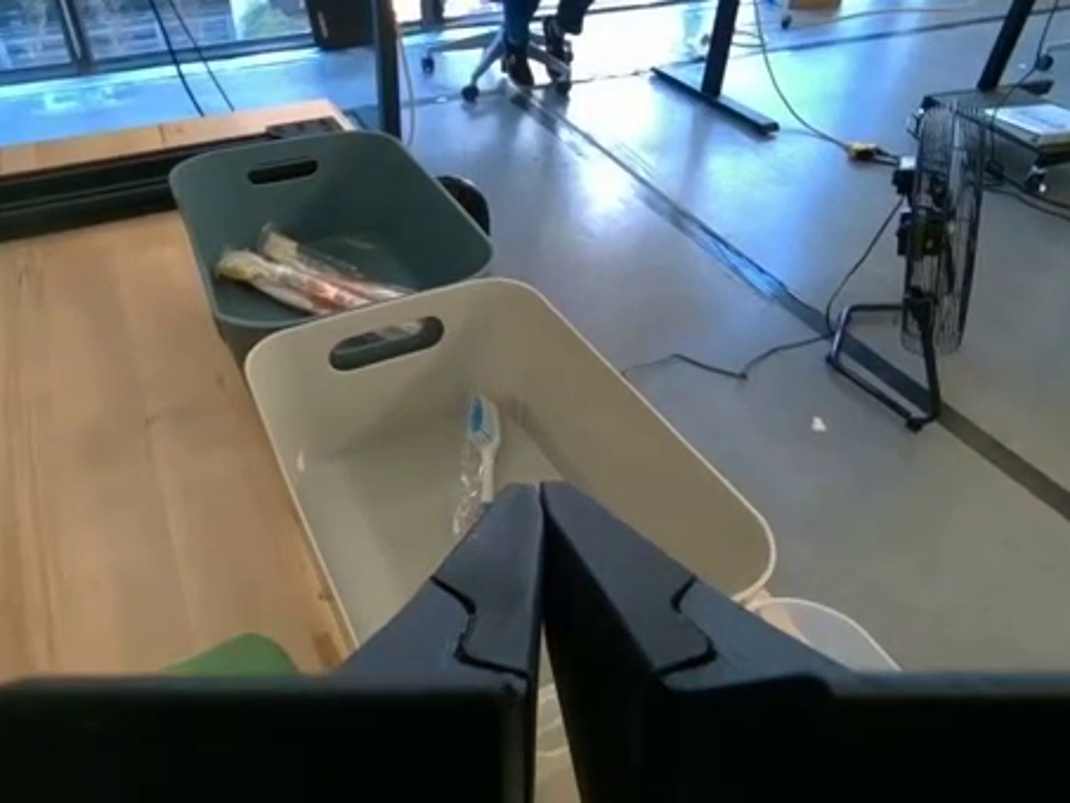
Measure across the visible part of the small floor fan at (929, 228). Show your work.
Actual size ≈ 64.5 cm
Endpoints: (879, 399), (963, 114)
Apparent size = √((963 - 879)² + (399 - 114)²) = 297 px
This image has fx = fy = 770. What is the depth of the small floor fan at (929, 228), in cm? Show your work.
Depth = focal length · actual size / apparent size = 770 · 64.5 / 297 = 167.2 cm
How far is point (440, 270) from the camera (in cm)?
45.1
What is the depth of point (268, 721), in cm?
3.4
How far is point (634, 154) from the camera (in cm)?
274.0
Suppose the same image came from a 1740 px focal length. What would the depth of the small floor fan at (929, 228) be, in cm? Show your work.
Depth = focal length · actual size / apparent size = 1740 · 64.5 / 297 = 377.9 cm
